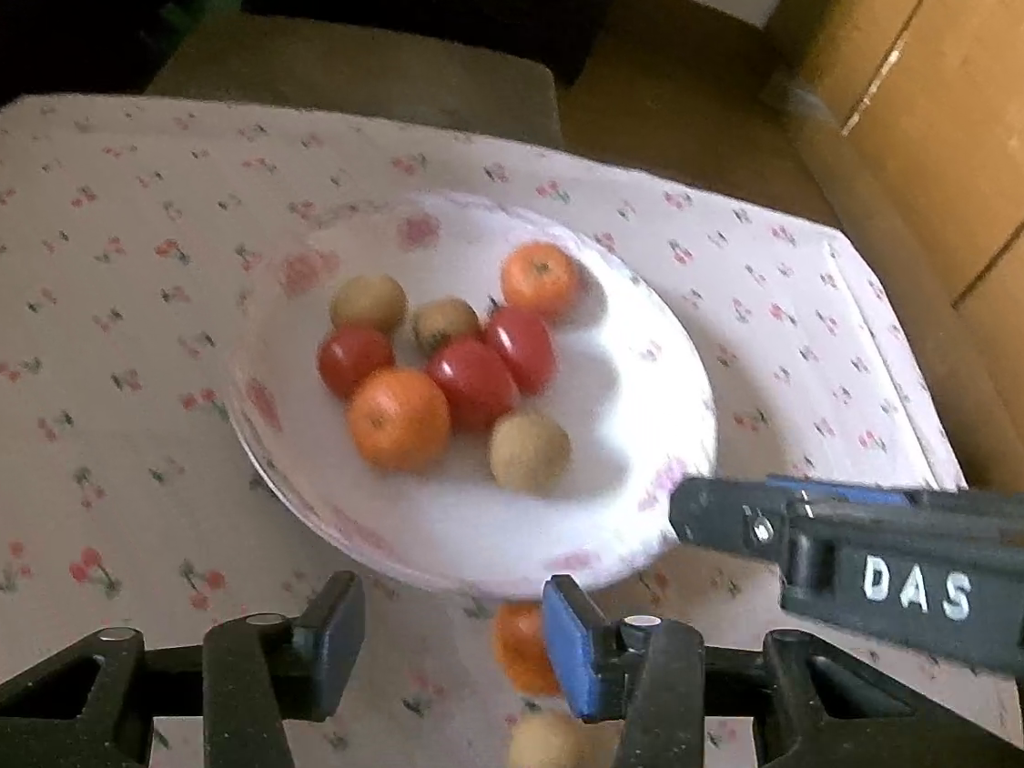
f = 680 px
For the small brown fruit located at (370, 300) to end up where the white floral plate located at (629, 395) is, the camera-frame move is 10.5 cm to the right, 3.4 cm down and 2.5 cm forward.
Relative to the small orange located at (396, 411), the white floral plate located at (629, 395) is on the right in the image.
